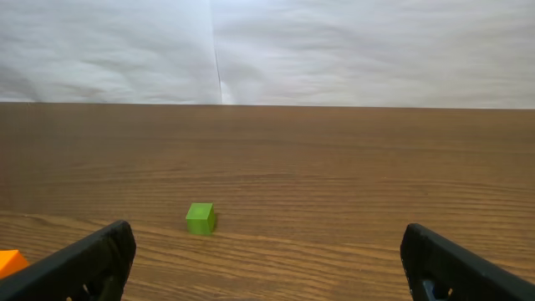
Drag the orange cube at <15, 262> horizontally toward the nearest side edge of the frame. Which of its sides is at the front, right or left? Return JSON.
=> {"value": "left"}
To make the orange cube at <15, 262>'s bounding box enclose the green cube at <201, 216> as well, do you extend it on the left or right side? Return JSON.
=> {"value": "right"}
